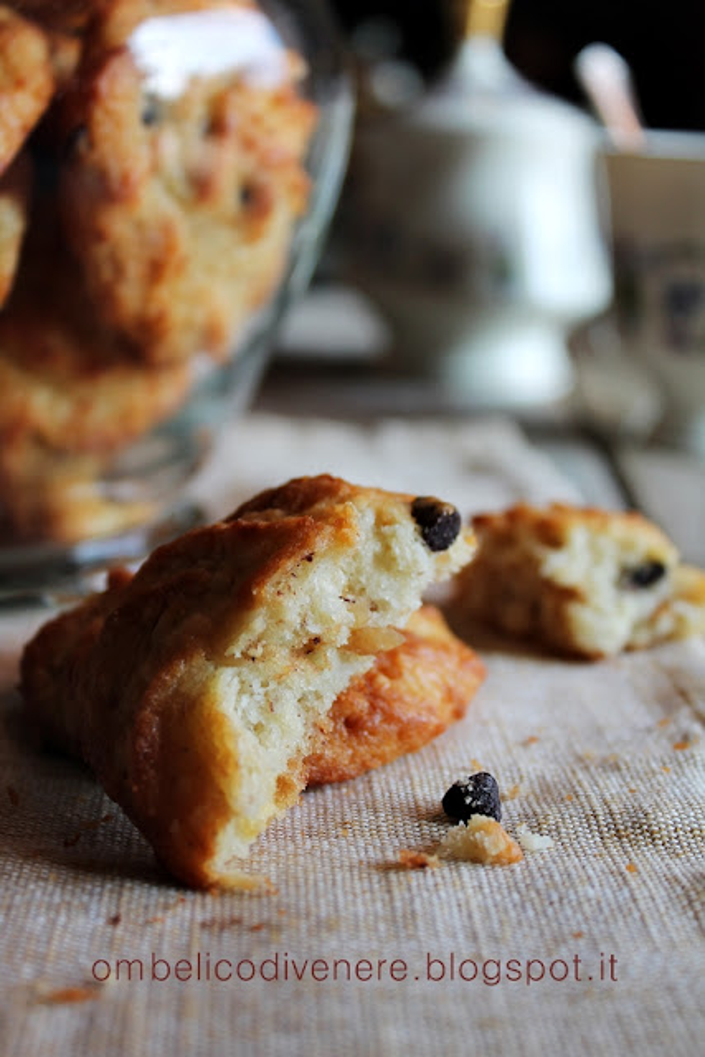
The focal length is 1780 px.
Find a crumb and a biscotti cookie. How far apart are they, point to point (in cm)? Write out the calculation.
Crumb: at (481, 843), depth: about 21.4 cm
Biscotti cookie: at (233, 658), depth: about 21.5 cm
Gap across the image: about 3.7 cm
Depth gap = 21.5 - 21.4 = 0.1 cm
Straight-line distance = sqrt(gap across the image^2 + depth gap^2) = sqrt(3.7^2 + 0.1^2) = 3.7 cm
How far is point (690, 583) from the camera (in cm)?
28.7
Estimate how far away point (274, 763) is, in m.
0.215
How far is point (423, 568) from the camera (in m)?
0.226
